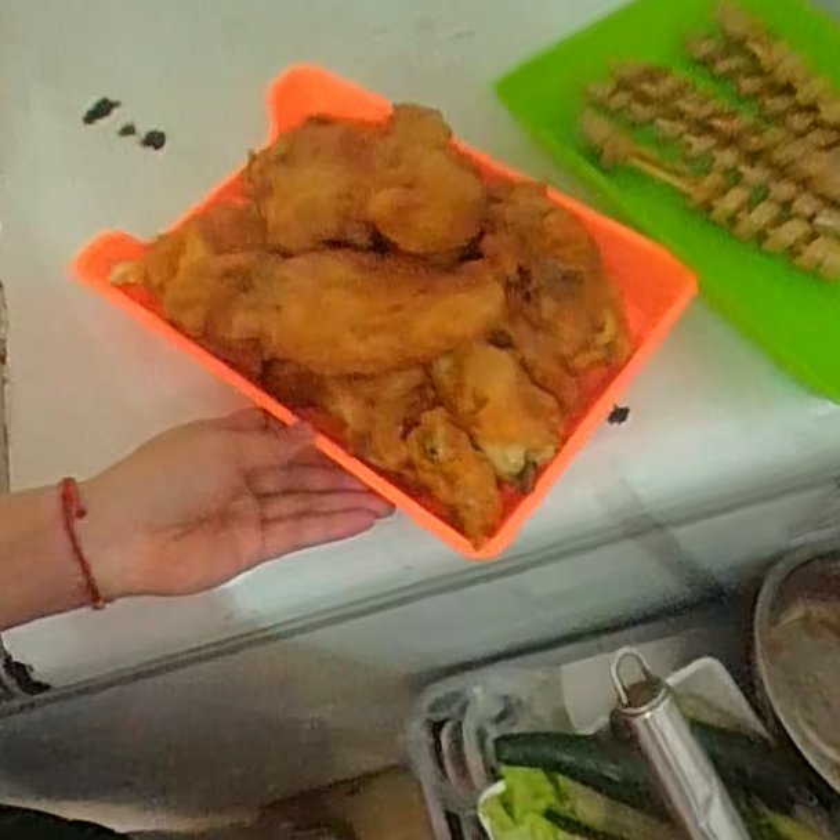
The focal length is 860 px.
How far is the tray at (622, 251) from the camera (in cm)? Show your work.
Opposite edges: (86, 242), (510, 545)
Real span ≈ 28.1 cm
Span in the image = sqrt((510 - 86)^2 + (545 - 242)^2) = 521 px
Depth = focal length * real span / span in the image = 860 * 28.1 / 521 = 46.4 cm
